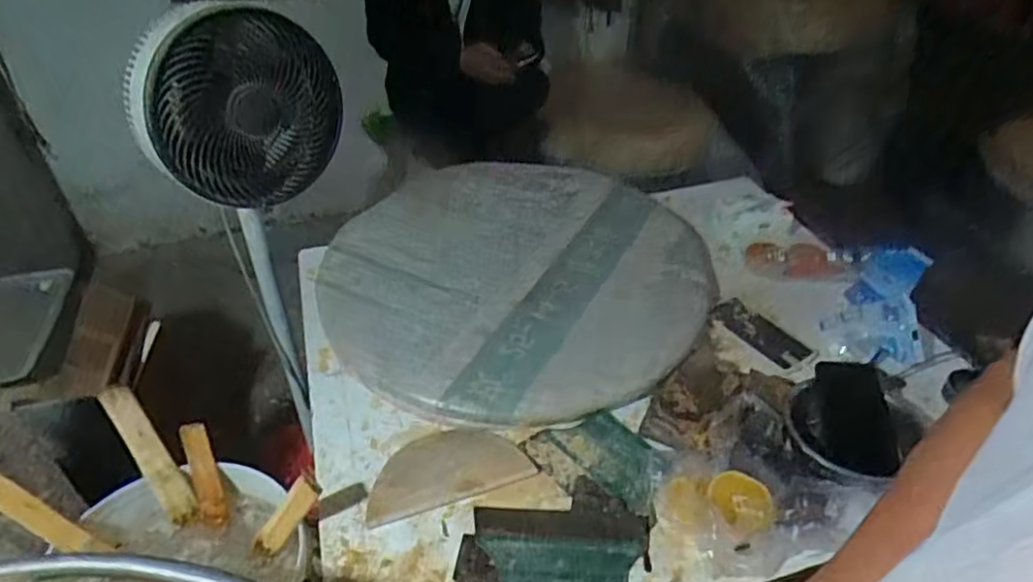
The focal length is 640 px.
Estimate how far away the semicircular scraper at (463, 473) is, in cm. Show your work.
Opposite edges: (365, 516), (534, 462)
Actual span across the line of sight: about 22.6 cm
Apparent span = sqrt((534 - 365)^2 + (516 - 462)^2) = 177 px
Depth = focal length * actual span / apparent span = 640 * 22.6 / 177 = 81.7 cm
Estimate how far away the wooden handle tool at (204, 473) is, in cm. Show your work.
Opposite edges: (194, 422), (218, 524)
Actual span across the line of sight: about 13.2 cm
Apparent span = sqrt((218 - 194)^2 + (524 - 422)^2) = 105 px
Depth = focal length * actual span / apparent span = 640 * 13.2 / 105 = 80.5 cm
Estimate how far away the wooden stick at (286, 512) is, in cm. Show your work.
Opposite edges: (313, 477), (259, 552)
Actual span across the line of sight: about 10.6 cm
Apparent span = sqrt((313 - 259)^2 + (552 - 477)^2) = 92 px
Depth = focal length * actual span / apparent span = 640 * 10.6 / 92 = 73.7 cm
